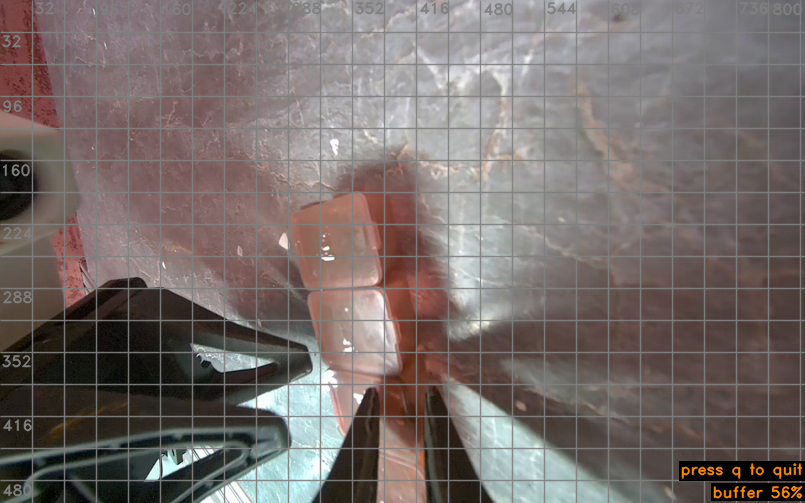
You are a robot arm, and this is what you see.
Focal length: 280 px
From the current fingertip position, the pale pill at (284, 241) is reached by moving 58 mm left, 21 mm up and 74 mm forward.
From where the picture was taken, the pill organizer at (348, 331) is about 99 mm away.
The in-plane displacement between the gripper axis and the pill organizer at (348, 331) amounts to 16 mm left and 18 mm up.
